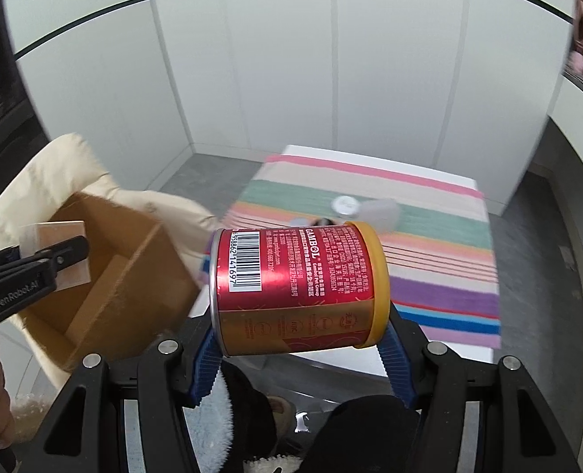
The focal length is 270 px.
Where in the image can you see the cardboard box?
(121, 272)

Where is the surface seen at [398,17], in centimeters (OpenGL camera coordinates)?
(40.1, 82.4, -70.3)

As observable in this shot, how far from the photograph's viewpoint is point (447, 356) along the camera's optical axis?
6.9cm

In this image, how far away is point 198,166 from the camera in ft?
5.001

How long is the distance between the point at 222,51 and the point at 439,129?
1.048 m

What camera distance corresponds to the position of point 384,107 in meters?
1.037

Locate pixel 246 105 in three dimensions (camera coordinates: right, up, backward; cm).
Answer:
(-22.9, 66.6, -125.3)

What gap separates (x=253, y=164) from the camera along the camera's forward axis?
4.975 feet

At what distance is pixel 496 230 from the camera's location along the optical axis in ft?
3.653

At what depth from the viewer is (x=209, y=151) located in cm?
157.1

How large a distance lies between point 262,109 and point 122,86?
0.733 metres

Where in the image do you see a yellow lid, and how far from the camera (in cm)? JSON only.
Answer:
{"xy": [381, 287], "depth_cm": 9.2}

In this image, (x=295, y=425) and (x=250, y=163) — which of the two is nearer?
(x=295, y=425)

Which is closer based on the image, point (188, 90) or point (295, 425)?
point (295, 425)

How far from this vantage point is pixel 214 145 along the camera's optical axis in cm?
151.8

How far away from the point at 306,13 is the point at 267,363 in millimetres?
1354

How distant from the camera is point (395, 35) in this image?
76.8 centimetres

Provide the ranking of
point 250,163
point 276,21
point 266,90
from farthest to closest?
1. point 250,163
2. point 266,90
3. point 276,21

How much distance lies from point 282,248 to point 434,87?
111.4 centimetres
